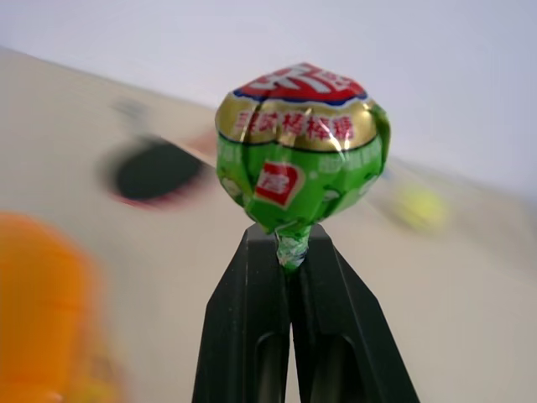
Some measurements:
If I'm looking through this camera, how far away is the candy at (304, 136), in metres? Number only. 0.059
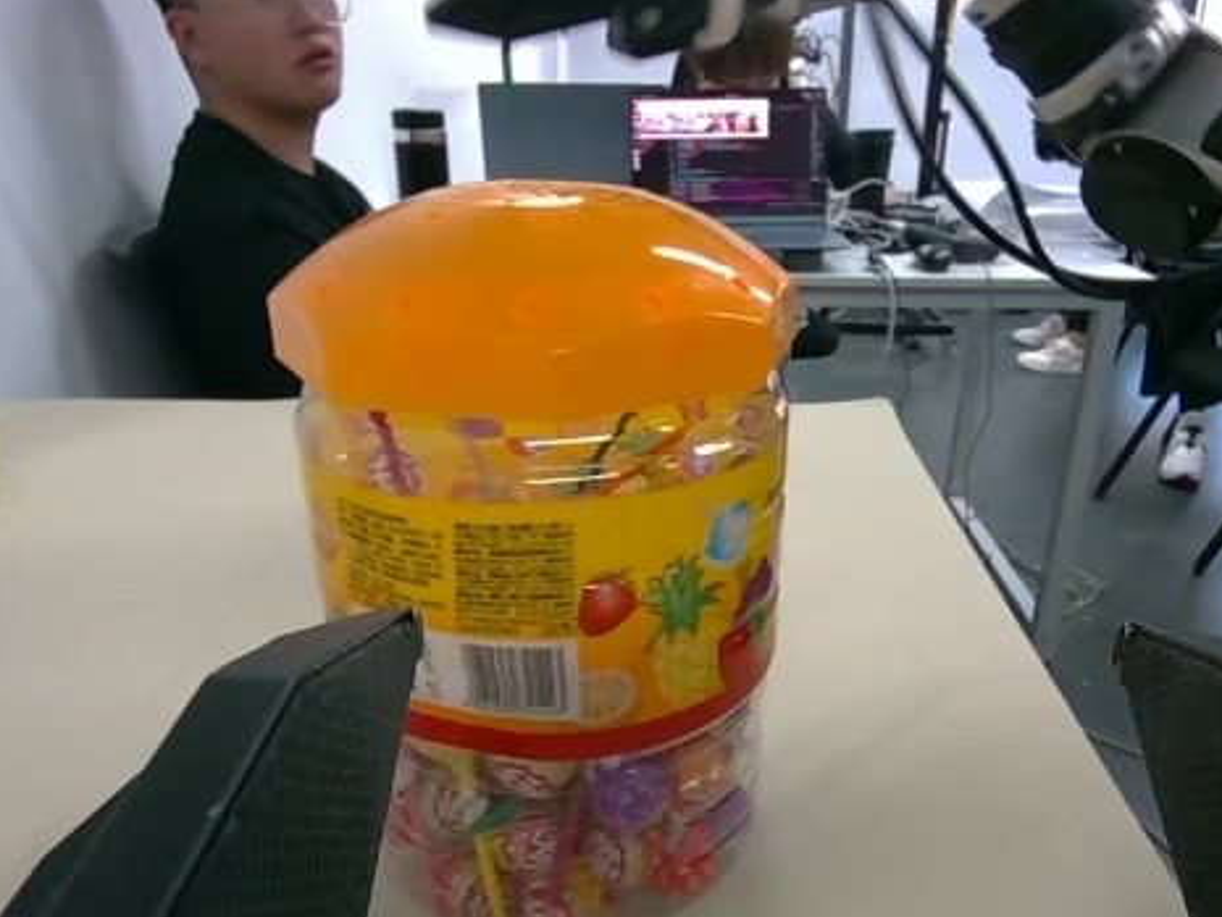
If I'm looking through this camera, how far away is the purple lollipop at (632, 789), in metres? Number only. 0.259
